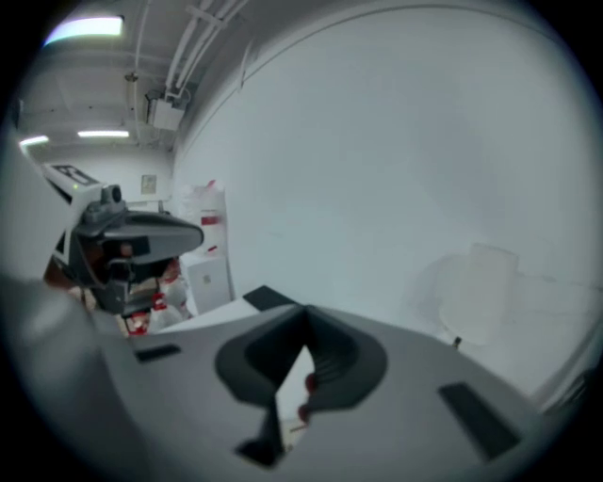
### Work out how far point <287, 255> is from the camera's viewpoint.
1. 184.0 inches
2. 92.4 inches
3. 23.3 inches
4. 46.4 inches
3

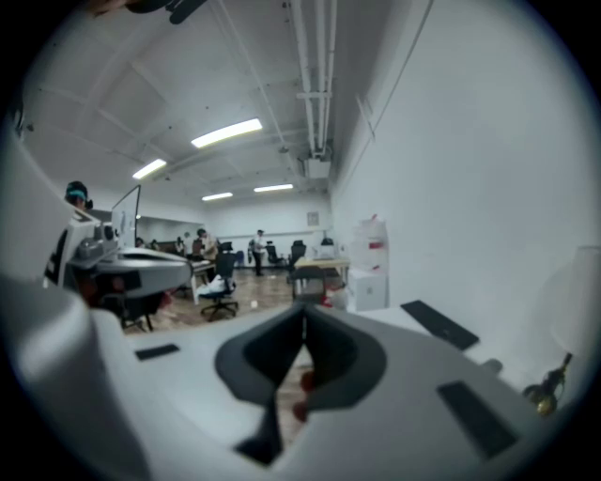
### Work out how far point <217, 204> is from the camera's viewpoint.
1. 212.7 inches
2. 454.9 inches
1

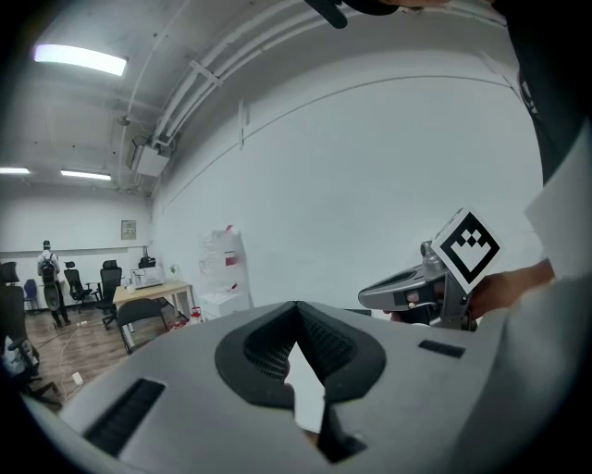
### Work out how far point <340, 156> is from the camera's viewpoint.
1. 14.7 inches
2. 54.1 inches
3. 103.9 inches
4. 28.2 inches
4

